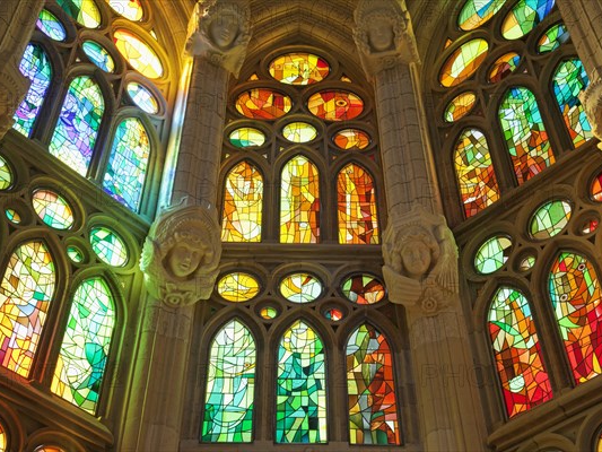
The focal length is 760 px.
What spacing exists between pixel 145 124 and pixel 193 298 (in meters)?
3.80

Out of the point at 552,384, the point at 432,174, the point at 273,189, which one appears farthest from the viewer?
the point at 273,189

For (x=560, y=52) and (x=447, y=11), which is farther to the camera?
(x=447, y=11)

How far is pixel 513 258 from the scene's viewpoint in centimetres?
984

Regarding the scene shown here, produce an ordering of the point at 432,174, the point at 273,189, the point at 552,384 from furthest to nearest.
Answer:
the point at 273,189
the point at 432,174
the point at 552,384

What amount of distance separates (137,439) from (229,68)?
20.2 feet

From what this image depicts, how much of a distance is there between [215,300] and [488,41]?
616 cm

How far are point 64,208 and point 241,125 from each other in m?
4.30

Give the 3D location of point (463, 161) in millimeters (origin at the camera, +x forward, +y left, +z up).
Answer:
(11773, -2513, 1003)

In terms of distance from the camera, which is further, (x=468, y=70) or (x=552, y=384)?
(x=468, y=70)

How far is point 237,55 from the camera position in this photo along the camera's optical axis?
39.6 ft

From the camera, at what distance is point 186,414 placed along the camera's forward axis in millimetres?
9604

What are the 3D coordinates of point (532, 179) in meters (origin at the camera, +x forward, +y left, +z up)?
(10.08, -3.07, 0.62)

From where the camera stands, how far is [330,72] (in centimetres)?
1449

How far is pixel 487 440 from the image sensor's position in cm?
865

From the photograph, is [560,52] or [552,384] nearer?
[552,384]

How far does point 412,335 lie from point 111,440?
3748mm

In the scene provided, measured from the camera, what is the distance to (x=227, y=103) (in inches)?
536

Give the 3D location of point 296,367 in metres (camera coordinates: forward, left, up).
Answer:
(10.19, 0.06, -1.89)

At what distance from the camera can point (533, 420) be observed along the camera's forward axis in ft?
27.4

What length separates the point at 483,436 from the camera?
863 cm

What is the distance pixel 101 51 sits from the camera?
11990mm

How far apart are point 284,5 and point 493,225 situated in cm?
663
